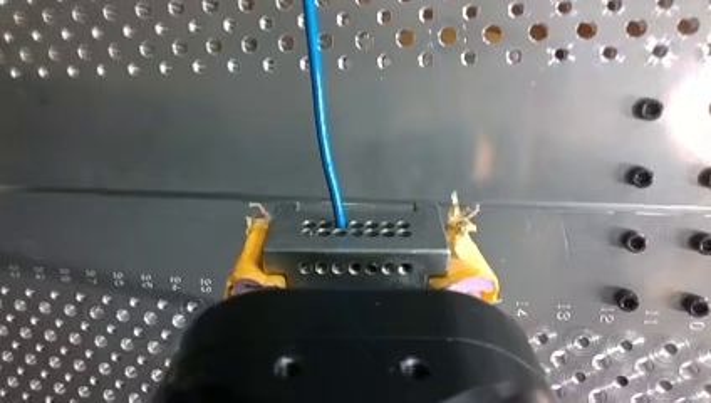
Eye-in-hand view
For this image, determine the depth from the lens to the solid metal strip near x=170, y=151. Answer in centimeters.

28.5cm

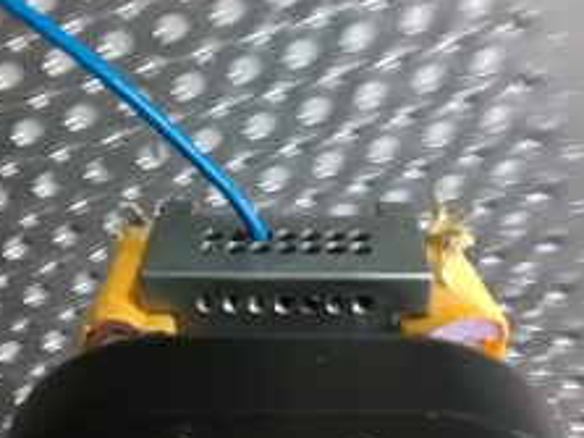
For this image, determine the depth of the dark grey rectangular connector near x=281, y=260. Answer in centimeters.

12.0cm

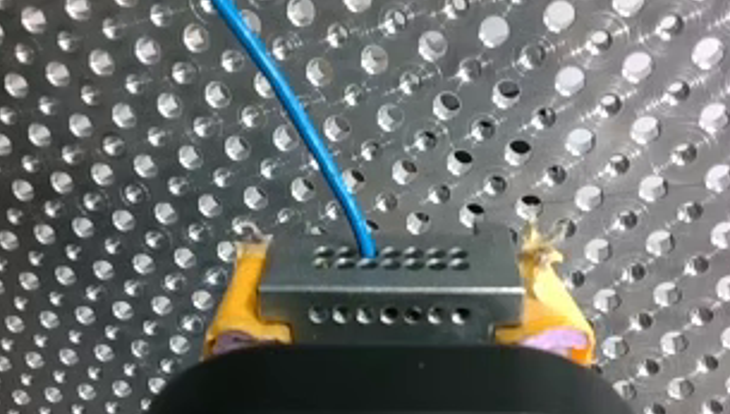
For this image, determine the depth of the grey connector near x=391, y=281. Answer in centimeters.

11.7cm

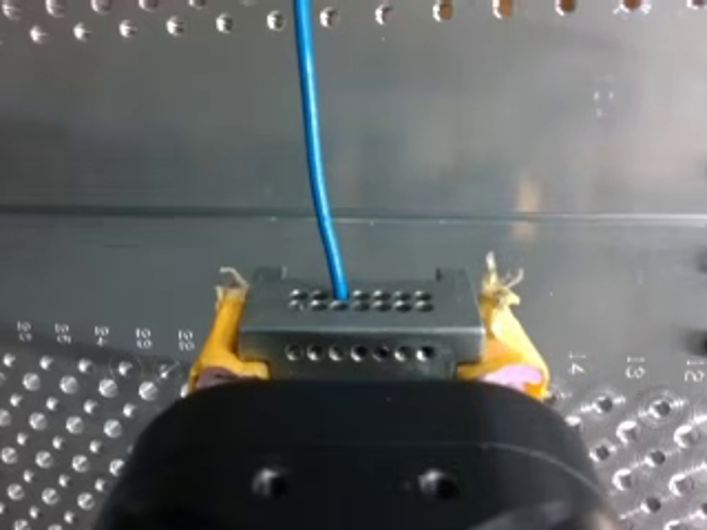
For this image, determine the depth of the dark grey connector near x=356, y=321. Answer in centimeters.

11.8cm

